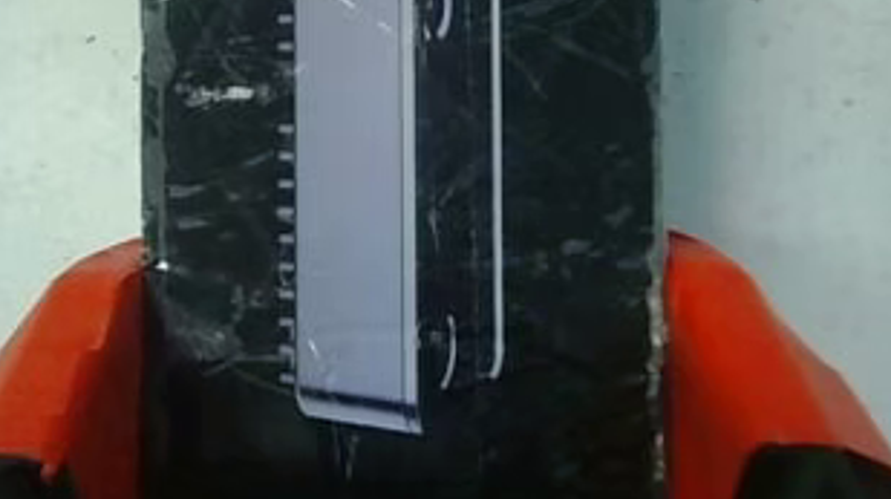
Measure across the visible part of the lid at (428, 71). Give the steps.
True span ≈ 6.1 cm
Endpoints: (146, 74), (657, 69)
Span in the image = √((657 − 146)² + (74 − 69)²) = 511 px
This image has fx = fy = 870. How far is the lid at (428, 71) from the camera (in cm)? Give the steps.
Distance = focal length × true span ÷ span in the image = 870 × 6.1 ÷ 511 = 10.4 cm
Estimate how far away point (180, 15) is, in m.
0.106
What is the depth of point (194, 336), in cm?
10.5
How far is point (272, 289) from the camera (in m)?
0.104
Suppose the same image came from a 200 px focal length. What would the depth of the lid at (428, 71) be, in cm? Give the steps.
Distance = focal length × true span ÷ span in the image = 200 × 6.1 ÷ 511 = 2.4 cm
